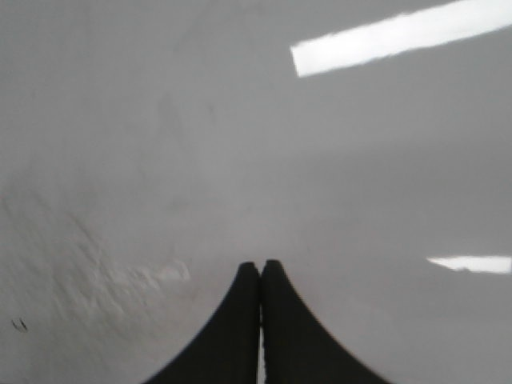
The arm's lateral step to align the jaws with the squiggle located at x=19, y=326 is 19.0 cm left.
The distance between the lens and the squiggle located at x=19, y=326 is 31.6 cm.
